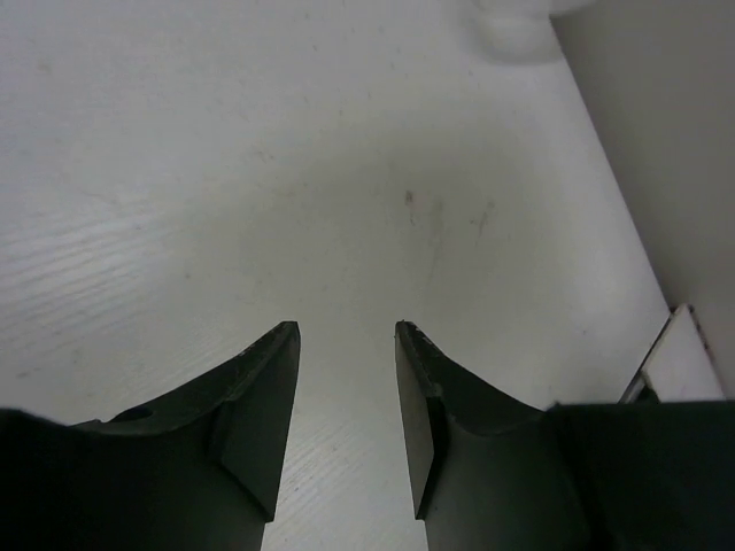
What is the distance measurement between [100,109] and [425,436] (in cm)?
21.3

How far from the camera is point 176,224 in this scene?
217mm

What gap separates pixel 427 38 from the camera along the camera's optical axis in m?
0.386

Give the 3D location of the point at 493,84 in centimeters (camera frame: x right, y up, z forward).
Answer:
(13.2, 19.4, 43.7)

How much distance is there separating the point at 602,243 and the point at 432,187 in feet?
0.919

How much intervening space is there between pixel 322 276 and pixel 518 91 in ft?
1.116

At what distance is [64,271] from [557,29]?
62.6 centimetres

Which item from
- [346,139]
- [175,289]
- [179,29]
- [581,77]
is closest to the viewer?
[175,289]

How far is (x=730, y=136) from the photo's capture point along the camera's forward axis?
0.516 metres

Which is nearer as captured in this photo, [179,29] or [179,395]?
[179,395]

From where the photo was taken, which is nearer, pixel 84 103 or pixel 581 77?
pixel 84 103

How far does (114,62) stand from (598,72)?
58.9 centimetres

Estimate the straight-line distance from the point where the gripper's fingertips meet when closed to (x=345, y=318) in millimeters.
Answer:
119

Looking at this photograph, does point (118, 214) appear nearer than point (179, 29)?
Yes

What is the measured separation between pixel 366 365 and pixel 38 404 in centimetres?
16.3

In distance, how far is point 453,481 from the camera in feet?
0.197

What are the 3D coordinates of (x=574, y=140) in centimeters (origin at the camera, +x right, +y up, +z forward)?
(25.7, 16.8, 52.8)

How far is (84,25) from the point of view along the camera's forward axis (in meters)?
0.211

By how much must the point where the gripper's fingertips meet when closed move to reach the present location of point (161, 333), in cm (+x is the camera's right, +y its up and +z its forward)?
(-8.5, -0.7, 5.4)

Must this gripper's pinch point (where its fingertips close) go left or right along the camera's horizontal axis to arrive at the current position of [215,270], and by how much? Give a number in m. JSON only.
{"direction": "left", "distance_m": 0.067}

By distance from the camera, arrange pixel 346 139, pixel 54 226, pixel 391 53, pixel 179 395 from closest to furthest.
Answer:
pixel 179 395 < pixel 54 226 < pixel 346 139 < pixel 391 53

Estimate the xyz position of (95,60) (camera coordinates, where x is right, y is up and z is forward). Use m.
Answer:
(-0.125, 0.105, 0.210)

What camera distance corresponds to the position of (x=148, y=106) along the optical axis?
0.220 metres

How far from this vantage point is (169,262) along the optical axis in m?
0.212

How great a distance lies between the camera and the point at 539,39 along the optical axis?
528mm

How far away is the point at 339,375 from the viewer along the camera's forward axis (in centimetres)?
25.7

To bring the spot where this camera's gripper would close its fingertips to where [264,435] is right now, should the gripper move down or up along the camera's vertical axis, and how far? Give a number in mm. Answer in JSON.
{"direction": "down", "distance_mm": 18}
